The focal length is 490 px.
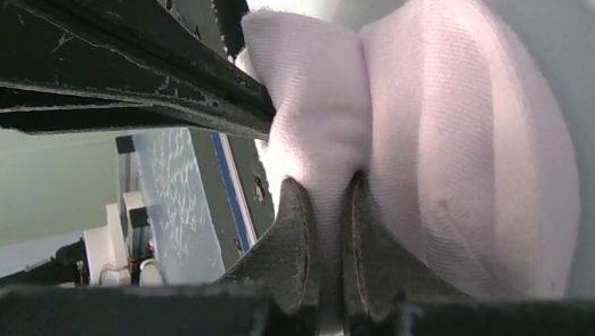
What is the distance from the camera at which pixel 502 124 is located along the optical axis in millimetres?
87

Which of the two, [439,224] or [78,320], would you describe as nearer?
[78,320]

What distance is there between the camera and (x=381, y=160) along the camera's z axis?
12.7 cm

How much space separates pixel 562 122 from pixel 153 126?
112 mm

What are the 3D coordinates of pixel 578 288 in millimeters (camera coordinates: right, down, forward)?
(55, 24, 93)

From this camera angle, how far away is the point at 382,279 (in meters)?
0.077

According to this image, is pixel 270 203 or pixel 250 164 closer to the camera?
pixel 270 203

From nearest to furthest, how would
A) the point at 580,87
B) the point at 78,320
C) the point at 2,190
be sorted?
the point at 78,320, the point at 580,87, the point at 2,190

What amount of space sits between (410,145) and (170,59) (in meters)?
0.060

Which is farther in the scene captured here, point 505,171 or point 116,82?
point 116,82

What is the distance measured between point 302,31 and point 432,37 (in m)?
0.041

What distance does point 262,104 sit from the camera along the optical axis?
0.136 meters

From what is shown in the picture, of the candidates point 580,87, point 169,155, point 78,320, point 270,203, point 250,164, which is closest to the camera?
point 78,320

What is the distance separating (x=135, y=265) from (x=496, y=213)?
832mm

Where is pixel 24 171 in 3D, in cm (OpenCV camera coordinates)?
(-87.7, 0.7, 166.6)

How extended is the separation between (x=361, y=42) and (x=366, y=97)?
1.6 cm

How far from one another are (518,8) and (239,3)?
0.205 metres

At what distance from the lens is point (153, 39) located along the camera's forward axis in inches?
4.41

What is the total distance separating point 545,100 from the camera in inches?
3.30

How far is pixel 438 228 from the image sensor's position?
102 millimetres

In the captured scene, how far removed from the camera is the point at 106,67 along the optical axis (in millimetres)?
107

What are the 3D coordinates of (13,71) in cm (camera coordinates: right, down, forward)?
(-5.2, -1.8, 9.4)

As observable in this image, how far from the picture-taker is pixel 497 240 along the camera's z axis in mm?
89
